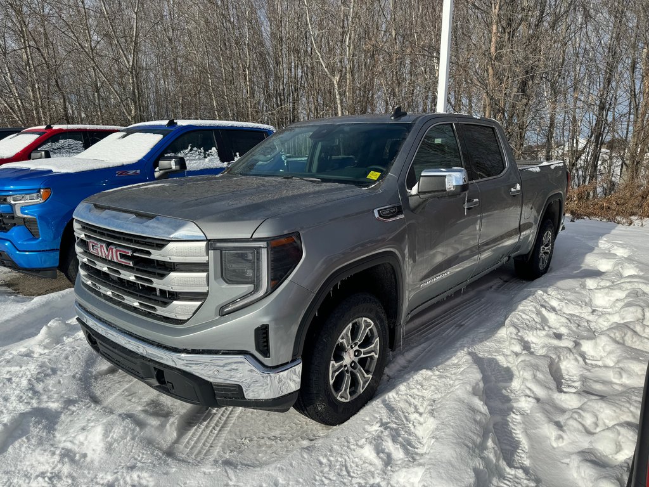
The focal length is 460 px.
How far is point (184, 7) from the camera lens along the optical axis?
746 inches

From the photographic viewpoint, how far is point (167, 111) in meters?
21.2

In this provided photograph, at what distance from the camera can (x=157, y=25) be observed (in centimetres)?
1973

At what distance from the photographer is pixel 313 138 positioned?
3871mm

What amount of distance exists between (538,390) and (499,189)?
1.93m

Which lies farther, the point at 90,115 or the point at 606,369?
the point at 90,115

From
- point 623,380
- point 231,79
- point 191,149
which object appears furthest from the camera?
point 231,79

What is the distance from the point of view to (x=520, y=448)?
2480 mm

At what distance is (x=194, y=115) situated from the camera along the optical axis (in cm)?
2019

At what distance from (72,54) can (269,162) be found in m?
18.4

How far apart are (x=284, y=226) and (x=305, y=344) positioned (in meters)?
0.67

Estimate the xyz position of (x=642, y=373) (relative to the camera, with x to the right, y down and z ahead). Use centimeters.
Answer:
(209, 85, 301)

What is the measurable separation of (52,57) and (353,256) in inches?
739

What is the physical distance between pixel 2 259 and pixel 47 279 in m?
1.03

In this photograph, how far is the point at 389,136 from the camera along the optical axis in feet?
11.2

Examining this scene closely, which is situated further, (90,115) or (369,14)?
(90,115)

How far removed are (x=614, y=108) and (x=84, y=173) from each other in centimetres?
1603

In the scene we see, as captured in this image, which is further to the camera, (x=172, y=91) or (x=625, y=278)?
(x=172, y=91)

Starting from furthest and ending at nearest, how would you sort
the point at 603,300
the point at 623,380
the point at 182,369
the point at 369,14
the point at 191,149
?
the point at 369,14 → the point at 191,149 → the point at 603,300 → the point at 623,380 → the point at 182,369

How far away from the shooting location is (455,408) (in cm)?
264

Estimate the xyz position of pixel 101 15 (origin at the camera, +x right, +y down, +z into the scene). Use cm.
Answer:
(-735, -750, 1512)

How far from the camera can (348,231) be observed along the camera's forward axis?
2.57m

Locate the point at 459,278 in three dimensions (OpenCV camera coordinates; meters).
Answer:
(1.12, 0.29, 3.83)
